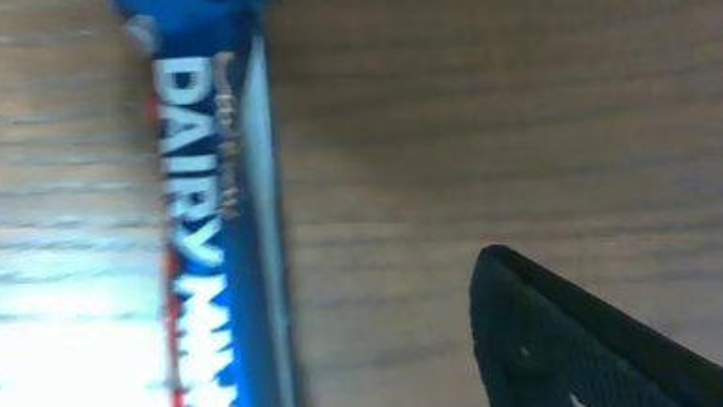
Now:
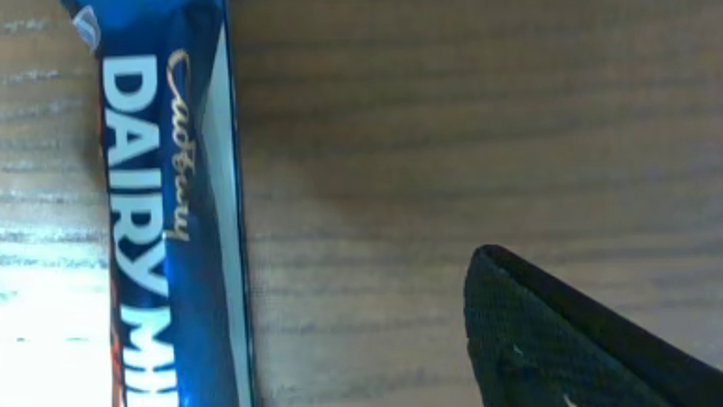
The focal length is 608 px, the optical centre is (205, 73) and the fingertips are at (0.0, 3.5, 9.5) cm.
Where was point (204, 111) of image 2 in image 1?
[245, 104]
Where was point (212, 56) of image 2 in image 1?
[247, 56]
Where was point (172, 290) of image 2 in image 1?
[225, 259]
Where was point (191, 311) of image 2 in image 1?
[239, 280]
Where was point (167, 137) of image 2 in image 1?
[218, 126]
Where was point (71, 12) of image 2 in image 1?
[123, 19]
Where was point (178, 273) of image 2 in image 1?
[229, 246]
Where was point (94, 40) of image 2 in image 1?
[149, 43]
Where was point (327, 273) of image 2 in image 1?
[356, 251]
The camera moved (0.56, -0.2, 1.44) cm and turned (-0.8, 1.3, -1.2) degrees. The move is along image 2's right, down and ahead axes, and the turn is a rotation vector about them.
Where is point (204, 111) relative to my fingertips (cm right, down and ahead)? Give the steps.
Match in image 1: (245, 104)
Lens distortion: small
Corrected for the turn = (245, 104) rotated by (0.8, -1.3, 1.2) degrees = (231, 96)
Shift in x = 231 − 204 = 27 px
Pixels from centre = 231 − 205 = 26 px
Depth = (focal length × move right − pixels from centre × move ahead) / shift = (608 × 0.56 − 26 × 1.44) / 27 = (340.48 − 37.44) / 27 = 303.04 / 27 = 11.2 cm
Right of the camera = (x − centre x) × depth / focal length = (204 − 205) × 11.2 / 608 = 0.0 cm
Down from the camera = (y − centre y) × depth / focal length = (111 − 73) × 11.2 / 608 = 0.7 cm
Offset = (right, down, depth) − fingertips = (0.0, 0.7, 11.2) − (0.0, 3.5, 9.5) = (0.0, -2.8, 1.7) cm
Between the fingers? no
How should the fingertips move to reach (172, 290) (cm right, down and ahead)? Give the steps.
Match in image 1: (225, 259)
Lens distortion: small
Corrected for the turn = (225, 259) rotated by (0.8, -1.3, 1.2) degrees = (207, 250)
Shift in y = 250 − 290 = -40 px
Pixels from centre = 250 − 73 = 177 px
Depth = (focal length × move down − pixels from centre × move ahead) / shift = (608 × (-0.2) − 177 × 1.44) / (-40) = (-121.6 − 254.88) / (-40) = -376.48 / (-40) = 9.4 cm
Right of the camera = (x − centre x) × depth / focal length = (172 − 205) × 9.4 / 608 = -0.5 cm
Down from the camera = (y − centre y) × depth / focal length = (290 − 73) × 9.4 / 608 = 3.4 cm
Offset = (right, down, depth) − fingertips = (-0.5, 3.4, 9.4) − (0.0, 3.5, 9.5) = (-0.5, -0.1, -0.1) cm
Between the fingers? yes
